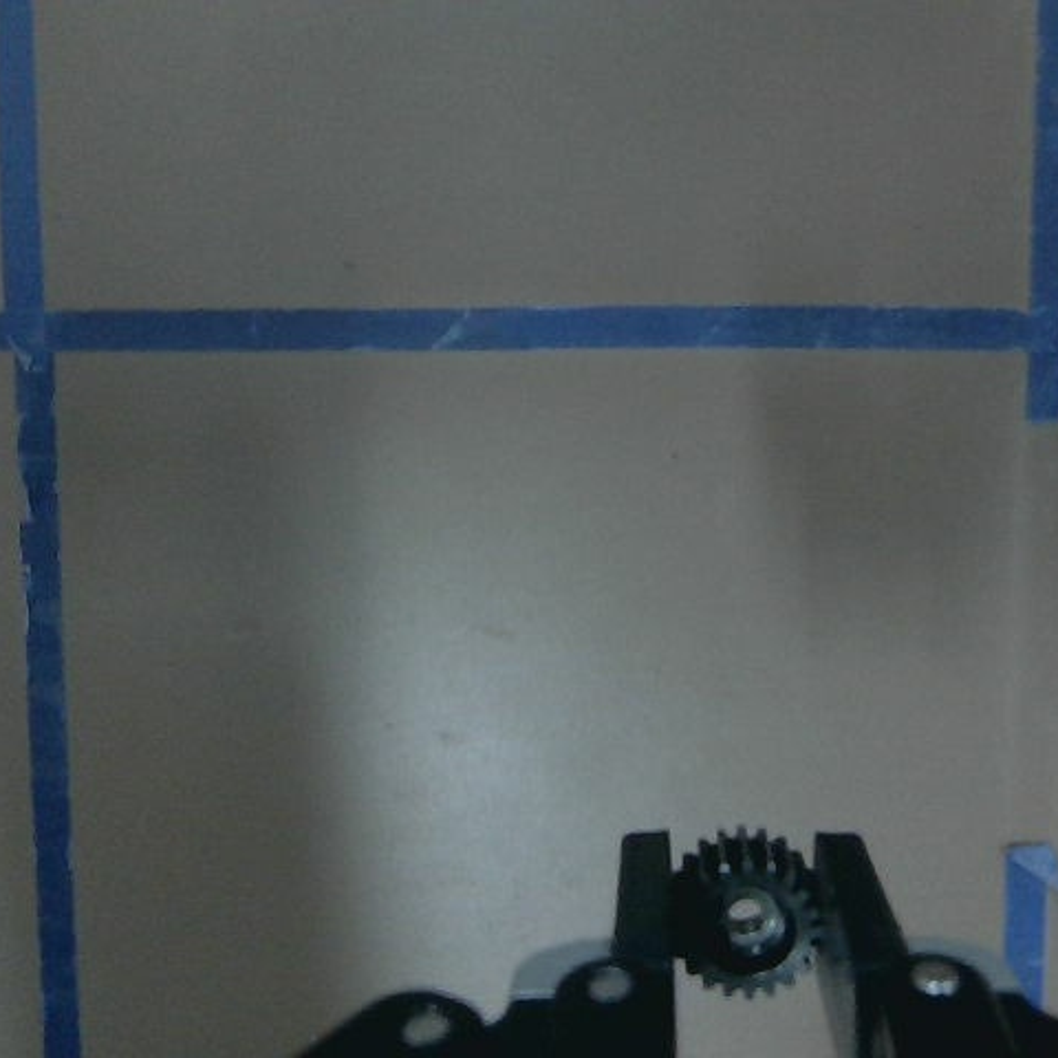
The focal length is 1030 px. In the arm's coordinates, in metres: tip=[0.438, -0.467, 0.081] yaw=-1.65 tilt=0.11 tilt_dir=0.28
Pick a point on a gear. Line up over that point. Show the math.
Gear: at (746, 909)
Spot straight below the gripper: (741, 898)
Error right in the picture ≈ 0.001 m
Error up in the picture ≈ 0.000 m
Picture right, in the arm's axes = (cos(yaw), sin(yaw)) = (cos(-1.65), sin(-1.65)) = (-0.079, -0.997)
Picture up, in the arm's axes = (-sin(yaw), cos(yaw)) = (0.997, -0.079)
Move = error right · picture right + error up · picture up = 0.001 · (-0.079, -0.997) + 0.000 · (0.997, -0.079) = (0.000, -0.001) m
New position = tip + move = (0.438, -0.467) + (0.000, -0.001) = (0.438, -0.468) m
Distance to move = √(0.000² + (-0.001)²) = 0.001 m
Lined up to begin with (within 0.02 m)? 0.001 < 0.02, so yes
